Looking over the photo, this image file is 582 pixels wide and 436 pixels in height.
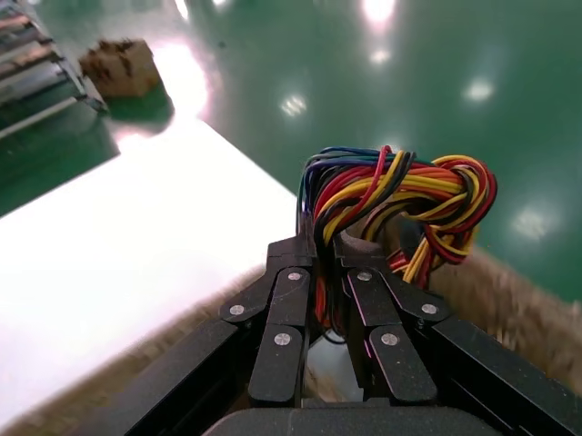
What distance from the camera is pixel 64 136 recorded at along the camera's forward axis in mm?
2580

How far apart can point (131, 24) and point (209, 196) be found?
3.73 meters

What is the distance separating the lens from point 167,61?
9.853 feet

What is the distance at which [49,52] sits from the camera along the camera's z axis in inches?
101.05

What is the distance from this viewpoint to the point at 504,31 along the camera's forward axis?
7.519 feet

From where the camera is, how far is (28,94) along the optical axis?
320.9 centimetres

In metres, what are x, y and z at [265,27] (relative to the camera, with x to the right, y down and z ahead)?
(-0.193, -1.474, 3.073)

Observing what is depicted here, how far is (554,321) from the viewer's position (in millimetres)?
193

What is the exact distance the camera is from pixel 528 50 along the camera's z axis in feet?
6.90

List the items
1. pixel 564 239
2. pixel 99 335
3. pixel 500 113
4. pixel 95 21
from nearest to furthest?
pixel 99 335 < pixel 564 239 < pixel 500 113 < pixel 95 21

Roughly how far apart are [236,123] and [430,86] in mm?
1056

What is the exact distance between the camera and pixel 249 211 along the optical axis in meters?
0.71

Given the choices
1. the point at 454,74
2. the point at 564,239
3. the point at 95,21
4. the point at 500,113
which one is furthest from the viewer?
the point at 95,21

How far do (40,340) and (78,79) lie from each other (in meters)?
2.74

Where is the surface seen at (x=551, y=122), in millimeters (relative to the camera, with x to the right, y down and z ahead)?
(1123, -414, 1690)

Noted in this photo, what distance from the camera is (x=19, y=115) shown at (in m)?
2.97

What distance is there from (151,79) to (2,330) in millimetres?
2535

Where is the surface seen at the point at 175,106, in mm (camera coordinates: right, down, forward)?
(-735, -707, 2524)

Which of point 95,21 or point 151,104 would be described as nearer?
point 151,104

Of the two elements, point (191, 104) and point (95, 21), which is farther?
point (95, 21)

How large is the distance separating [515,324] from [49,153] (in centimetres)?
282.6

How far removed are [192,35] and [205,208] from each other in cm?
300.5

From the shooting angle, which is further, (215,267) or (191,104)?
(191,104)
